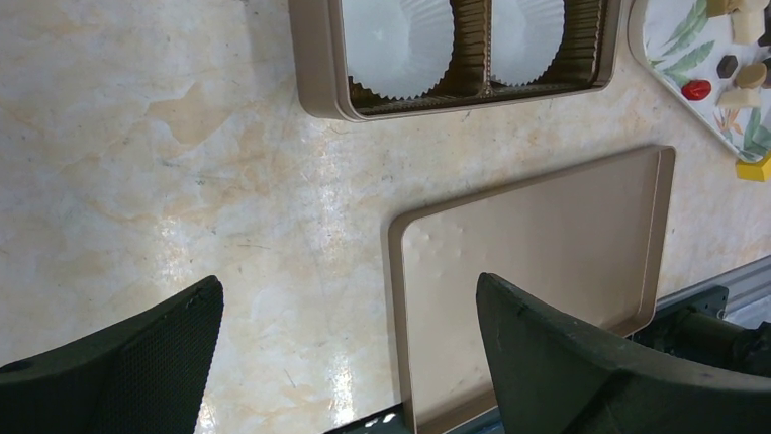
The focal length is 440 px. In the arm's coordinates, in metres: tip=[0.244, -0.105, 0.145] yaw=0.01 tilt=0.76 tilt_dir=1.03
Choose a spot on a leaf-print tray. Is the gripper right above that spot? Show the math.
Leaf-print tray: pixel (680, 40)
Spot straight below the gripper: (252, 213)
Offset right in the picture: about 0.395 m
Offset up in the picture: about 0.126 m
Picture right, in the arm's axes = (cos(yaw), sin(yaw)) = (cos(0.01), sin(0.01)) = (1.000, 0.010)
Picture up, in the arm's axes = (-sin(yaw), cos(yaw)) = (-0.010, 1.000)
Move = offset right * picture right + offset up * picture up = 0.395 * (1.000, 0.010) + 0.126 * (-0.010, 1.000) = (0.394, 0.130) m
New position = tip + move = (0.244, -0.105) + (0.394, 0.130) = (0.638, 0.025) m
Distance to move = sqrt(0.394^2 + 0.130^2) = 0.415 m
Lined up (within 0.02 m)? 0.415 >= 0.02, so no
